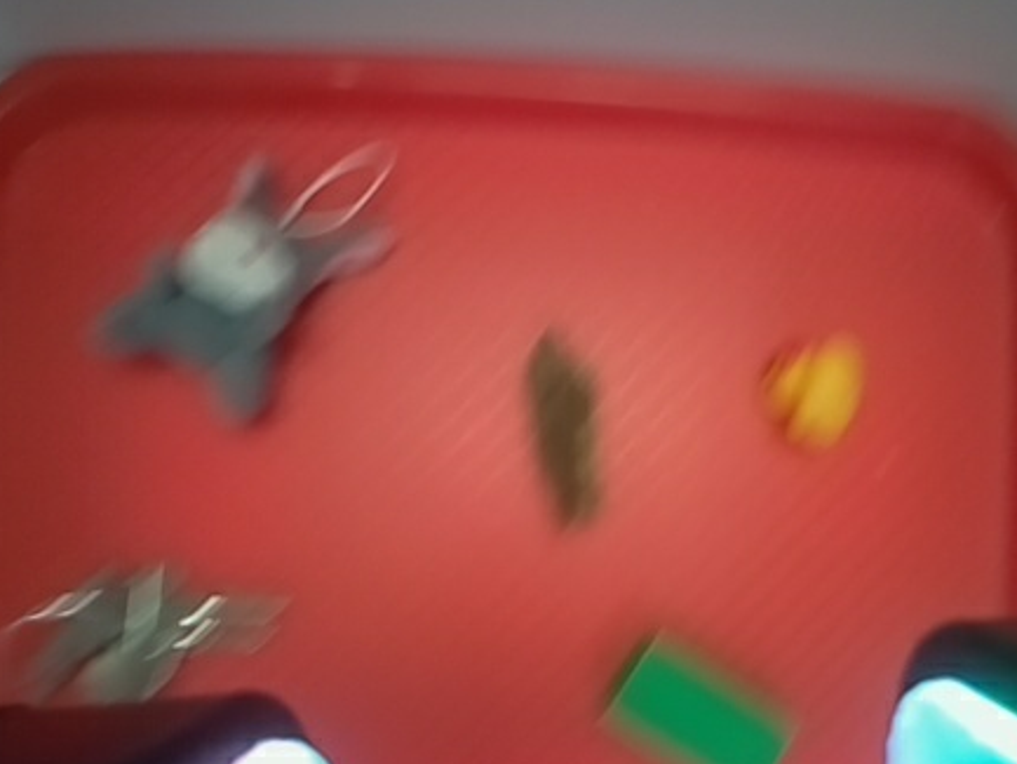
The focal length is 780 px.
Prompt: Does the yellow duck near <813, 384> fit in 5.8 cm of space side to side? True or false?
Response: true

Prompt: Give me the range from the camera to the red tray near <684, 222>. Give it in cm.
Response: 27.9 cm, roughly.

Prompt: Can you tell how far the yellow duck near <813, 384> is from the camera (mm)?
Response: 260 mm or so.

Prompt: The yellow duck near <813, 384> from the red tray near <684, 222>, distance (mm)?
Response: approx 76 mm

